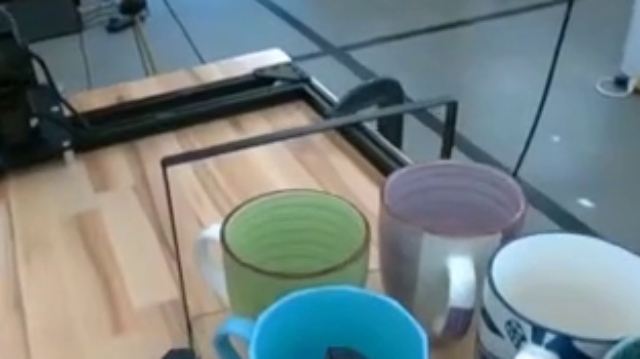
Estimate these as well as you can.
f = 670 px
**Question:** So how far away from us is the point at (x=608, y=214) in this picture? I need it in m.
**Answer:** 2.084 metres

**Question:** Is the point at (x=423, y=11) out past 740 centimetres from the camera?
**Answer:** No

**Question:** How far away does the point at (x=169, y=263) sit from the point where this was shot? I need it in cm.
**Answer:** 60.8 centimetres

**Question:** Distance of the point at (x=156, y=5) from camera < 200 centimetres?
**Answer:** No

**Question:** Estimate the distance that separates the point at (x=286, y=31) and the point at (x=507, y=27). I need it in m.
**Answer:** 1.051 metres

